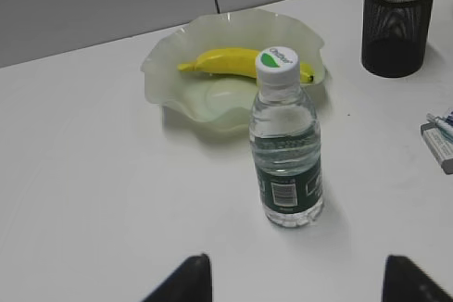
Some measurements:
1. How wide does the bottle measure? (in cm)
Roughly 5.5 centimetres.
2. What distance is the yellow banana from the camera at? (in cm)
Roughly 56.5 centimetres.
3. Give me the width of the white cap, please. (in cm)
Roughly 3.0 centimetres.
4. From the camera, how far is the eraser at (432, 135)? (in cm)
Roughly 48.2 centimetres.
